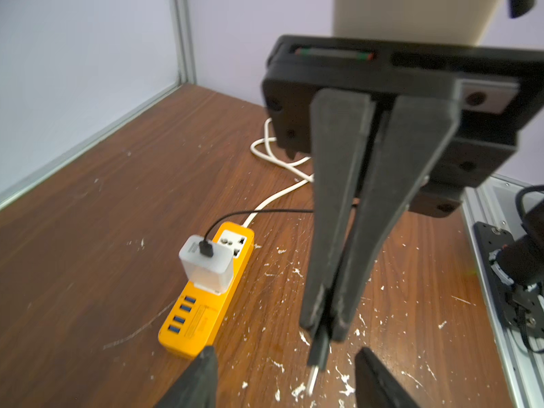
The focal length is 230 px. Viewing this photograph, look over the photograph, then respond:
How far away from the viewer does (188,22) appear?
585mm

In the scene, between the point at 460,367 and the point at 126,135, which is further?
the point at 126,135

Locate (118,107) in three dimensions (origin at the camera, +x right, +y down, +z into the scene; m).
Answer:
(-0.312, -0.181, 0.501)

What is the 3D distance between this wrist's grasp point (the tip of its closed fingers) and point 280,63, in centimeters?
11.2

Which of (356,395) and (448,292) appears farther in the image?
(448,292)

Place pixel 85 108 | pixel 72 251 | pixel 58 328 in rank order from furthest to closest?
pixel 85 108, pixel 72 251, pixel 58 328

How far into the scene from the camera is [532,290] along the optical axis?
33.1cm

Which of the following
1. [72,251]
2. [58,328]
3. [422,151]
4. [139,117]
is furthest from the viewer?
[139,117]

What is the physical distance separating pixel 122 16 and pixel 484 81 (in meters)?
0.587

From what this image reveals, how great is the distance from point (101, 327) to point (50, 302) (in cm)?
6.9

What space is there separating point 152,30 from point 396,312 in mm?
688

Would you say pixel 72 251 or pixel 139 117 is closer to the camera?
pixel 72 251

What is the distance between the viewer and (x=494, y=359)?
10.91 inches

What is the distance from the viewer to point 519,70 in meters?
0.074

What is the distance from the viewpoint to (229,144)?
0.503 m

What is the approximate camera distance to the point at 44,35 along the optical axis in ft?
1.185

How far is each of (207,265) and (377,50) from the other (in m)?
0.207

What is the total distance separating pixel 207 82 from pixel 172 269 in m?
0.530

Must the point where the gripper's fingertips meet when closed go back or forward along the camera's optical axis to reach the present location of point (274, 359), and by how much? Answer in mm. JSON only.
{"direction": "forward", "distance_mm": 158}

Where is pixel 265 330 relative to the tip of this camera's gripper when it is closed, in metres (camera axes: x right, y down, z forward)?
(-0.013, 0.086, 0.178)

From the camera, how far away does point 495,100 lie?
0.078m

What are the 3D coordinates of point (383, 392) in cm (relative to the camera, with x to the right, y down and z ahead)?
(3.3, 5.3, 6.3)

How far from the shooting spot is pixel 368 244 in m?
0.072

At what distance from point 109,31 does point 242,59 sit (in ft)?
0.864

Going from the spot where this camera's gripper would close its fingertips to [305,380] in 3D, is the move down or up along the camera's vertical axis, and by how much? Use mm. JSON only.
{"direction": "down", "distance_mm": 126}

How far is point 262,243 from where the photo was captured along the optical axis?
13.76 inches

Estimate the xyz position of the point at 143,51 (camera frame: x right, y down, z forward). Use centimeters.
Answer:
(-26.9, -30.1, 52.6)
